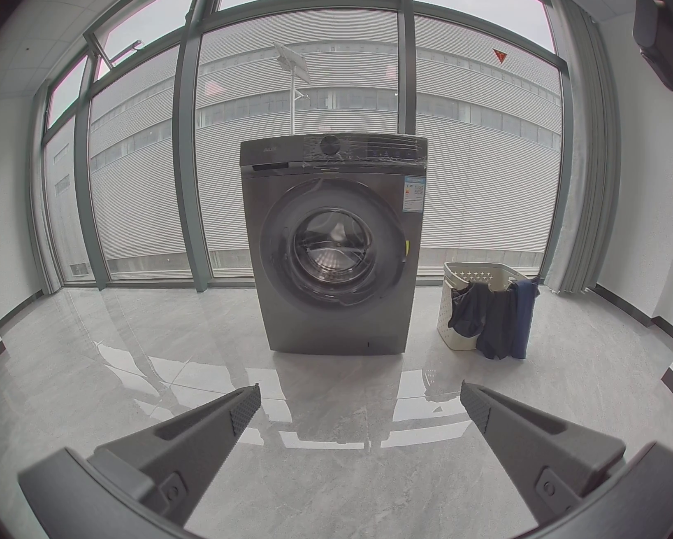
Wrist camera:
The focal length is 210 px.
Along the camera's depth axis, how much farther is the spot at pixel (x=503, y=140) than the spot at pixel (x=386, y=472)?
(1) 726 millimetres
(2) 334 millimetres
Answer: 1
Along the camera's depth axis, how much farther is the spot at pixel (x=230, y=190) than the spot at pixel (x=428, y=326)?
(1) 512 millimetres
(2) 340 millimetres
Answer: 2
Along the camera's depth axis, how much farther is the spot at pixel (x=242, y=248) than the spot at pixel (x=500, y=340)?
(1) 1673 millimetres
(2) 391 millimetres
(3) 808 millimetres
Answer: 3
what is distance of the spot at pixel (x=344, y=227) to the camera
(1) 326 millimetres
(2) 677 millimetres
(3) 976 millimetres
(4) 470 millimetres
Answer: 2
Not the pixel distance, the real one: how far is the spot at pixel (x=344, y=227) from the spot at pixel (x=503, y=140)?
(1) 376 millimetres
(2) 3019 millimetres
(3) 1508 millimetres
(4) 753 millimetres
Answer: 3
